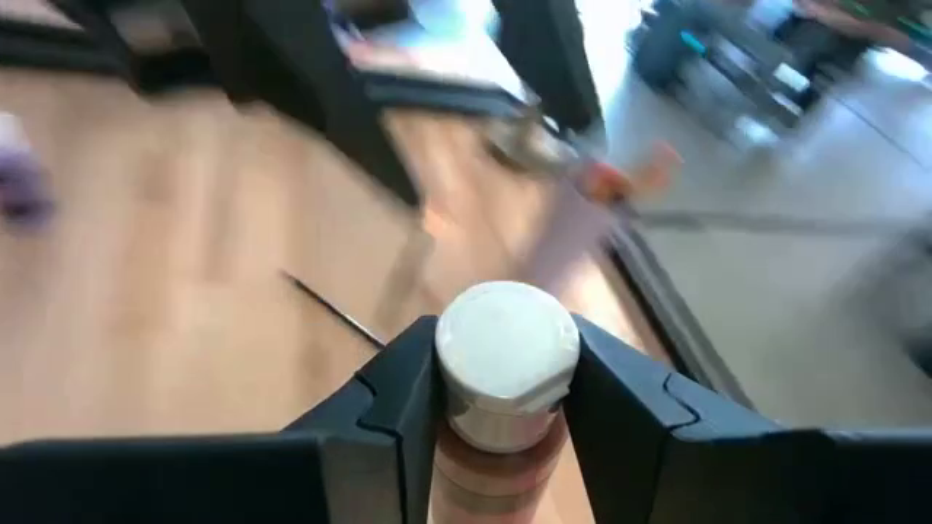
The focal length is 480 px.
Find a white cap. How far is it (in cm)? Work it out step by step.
Location: (506, 335)
Edges: (437, 347), (578, 347)
Size in the image = 578 − 437 = 141 px
True size ≈ 2.6 cm
Depth = focal length × true size / size in the image = 480 × 2.6 / 141 = 8.9 cm
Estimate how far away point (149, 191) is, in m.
0.43
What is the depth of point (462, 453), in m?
0.09
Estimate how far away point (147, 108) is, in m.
0.50
